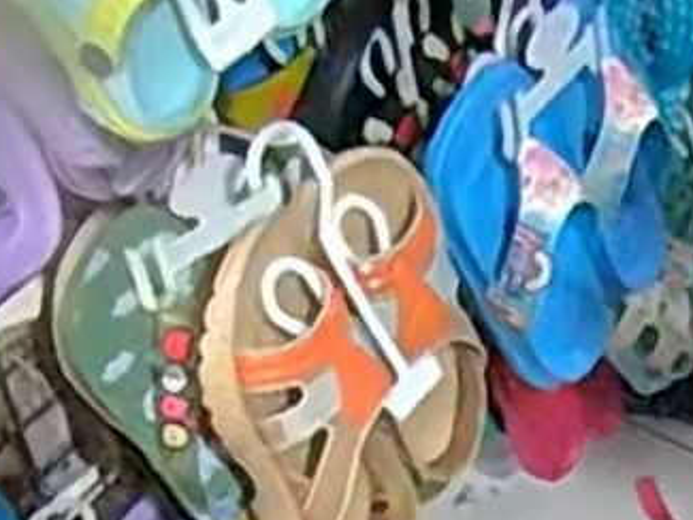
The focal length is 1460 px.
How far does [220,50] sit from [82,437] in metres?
0.450

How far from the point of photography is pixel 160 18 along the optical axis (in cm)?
53.0

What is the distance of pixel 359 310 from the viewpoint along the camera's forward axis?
2.360ft

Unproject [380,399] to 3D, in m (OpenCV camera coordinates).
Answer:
(0.017, 0.069, 0.712)

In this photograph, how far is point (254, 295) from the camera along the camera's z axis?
2.255 feet

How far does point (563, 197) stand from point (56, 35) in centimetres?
36.1

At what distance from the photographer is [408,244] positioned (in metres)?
0.741

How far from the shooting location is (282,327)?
0.701 m

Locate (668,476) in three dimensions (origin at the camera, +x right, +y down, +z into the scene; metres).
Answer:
(0.301, 0.202, 1.351)

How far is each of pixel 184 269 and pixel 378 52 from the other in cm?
19.5

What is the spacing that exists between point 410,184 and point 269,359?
0.420 ft

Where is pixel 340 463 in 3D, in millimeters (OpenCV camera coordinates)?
(-3, 100, 708)

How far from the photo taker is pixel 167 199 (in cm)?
71.8

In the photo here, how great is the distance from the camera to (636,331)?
112.0 centimetres

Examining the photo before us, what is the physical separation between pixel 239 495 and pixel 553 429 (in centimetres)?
47.1

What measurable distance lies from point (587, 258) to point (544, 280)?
0.047 meters

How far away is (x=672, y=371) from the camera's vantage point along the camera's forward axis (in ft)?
3.769

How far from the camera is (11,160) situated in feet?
1.981
